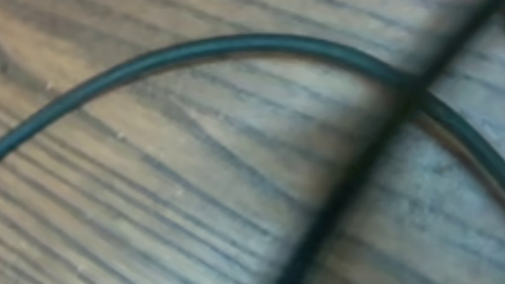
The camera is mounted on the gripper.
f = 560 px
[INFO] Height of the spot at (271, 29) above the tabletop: 0 cm.
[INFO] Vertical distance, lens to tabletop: 14 cm.
